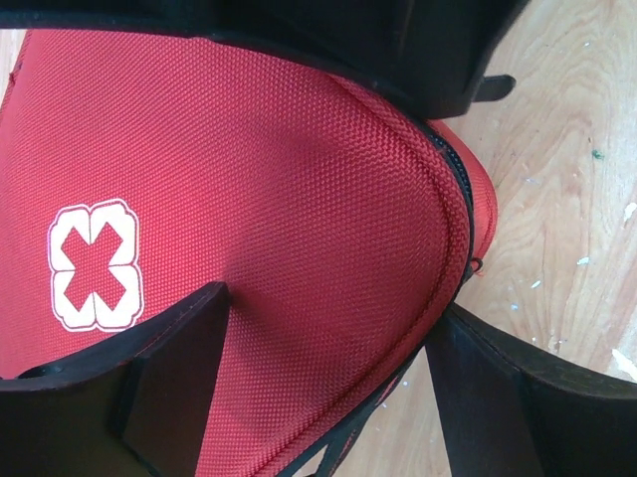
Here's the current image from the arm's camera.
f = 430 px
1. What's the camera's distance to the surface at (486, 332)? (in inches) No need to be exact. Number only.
4
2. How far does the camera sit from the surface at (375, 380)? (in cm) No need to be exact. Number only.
12
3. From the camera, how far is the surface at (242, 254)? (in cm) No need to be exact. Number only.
14
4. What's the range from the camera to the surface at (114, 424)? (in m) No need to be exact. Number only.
0.07
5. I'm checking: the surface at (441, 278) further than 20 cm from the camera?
no
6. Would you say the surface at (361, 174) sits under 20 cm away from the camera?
yes
